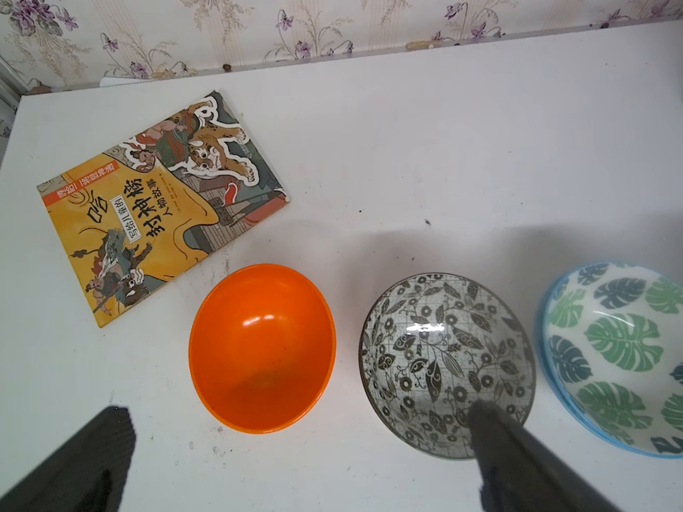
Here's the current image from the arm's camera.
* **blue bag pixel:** not in frame
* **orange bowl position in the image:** (262, 346)
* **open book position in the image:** not found
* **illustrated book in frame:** yes
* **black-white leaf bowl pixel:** (447, 358)
